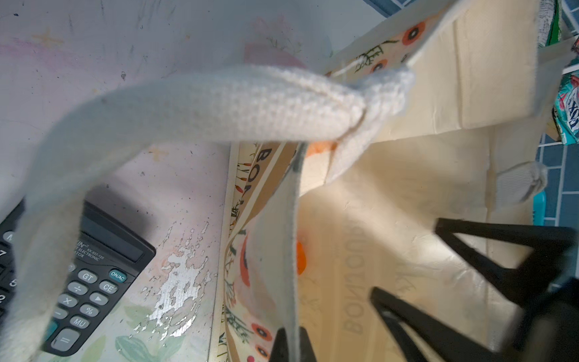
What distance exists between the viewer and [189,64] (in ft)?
1.011

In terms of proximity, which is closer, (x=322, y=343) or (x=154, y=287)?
(x=322, y=343)

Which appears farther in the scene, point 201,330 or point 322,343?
point 201,330

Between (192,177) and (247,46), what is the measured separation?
0.639 feet

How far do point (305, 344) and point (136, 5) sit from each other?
372 millimetres

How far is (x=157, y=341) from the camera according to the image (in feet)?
0.915

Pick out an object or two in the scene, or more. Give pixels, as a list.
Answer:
- rope handle (221, 102)

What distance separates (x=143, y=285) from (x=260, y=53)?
0.339m

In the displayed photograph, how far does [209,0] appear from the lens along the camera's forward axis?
0.322m

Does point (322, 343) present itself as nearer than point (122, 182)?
Yes

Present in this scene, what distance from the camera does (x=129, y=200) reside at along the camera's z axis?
0.273 metres

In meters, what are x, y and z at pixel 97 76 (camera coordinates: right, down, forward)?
(-0.215, -0.108, 0.265)

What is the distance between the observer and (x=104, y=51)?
269mm

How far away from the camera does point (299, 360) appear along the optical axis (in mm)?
68

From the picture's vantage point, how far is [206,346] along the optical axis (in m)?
0.303

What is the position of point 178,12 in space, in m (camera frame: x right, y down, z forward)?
(-0.140, -0.197, 0.305)

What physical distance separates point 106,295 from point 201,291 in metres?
0.105

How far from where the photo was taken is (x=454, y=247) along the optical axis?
16.0 cm
